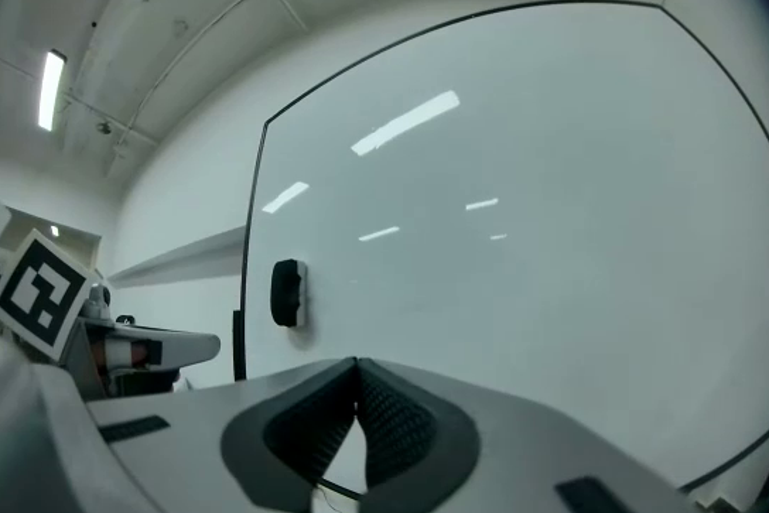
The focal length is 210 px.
Any eraser in view? Return JSON.
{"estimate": true}
